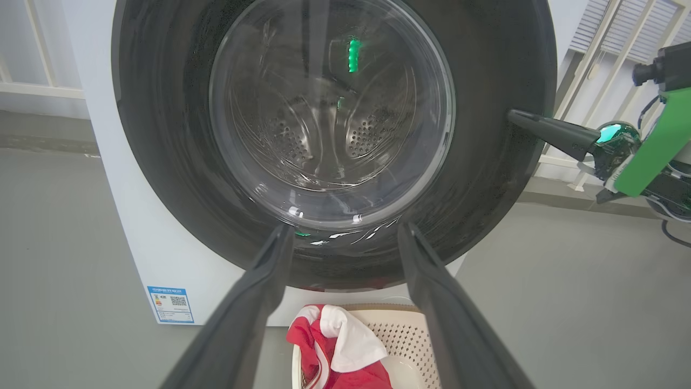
Report the depth value at point (542,298). [millimetres] A rough figure will do. -> Maybe 780mm.
Report the depth value at point (627,61). [millimetres] A rough figure will do. -> It's 1034mm away.
Using depth, how far is point (281,333) from point (542,298) (millimetres)? A rough figure will do. -> I get 770mm.
what is distance of point (577,289) to the camera
[millimetres] A rough figure will do. -> I'd estimate 835mm.
How far off is point (86,75) from whoever took this picture (millimetres)? A rough figure will do. -> Close to 301mm.
Give the depth of point (148,314) relative to the camera. [millimetres] A rough figure will do. -> Its depth is about 562mm.
Say the depth of point (281,333). [millimetres] A rough figure will do. -> Its depth is about 560mm.
Where along the depth axis is point (110,128), counting from the camera (millimetres)? A rough figure will do. -> It's about 337mm away.
